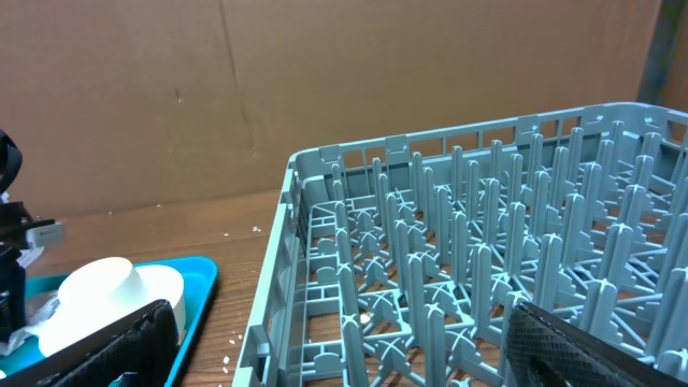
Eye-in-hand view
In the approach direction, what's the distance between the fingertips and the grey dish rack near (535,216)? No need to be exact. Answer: 258 millimetres
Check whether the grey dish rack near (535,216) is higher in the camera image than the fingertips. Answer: Yes
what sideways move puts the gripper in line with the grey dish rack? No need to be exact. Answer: Right: 207 millimetres
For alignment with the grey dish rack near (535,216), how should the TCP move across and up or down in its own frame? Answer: Right: 207 millimetres and down: 107 millimetres
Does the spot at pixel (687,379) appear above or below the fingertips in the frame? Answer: Below
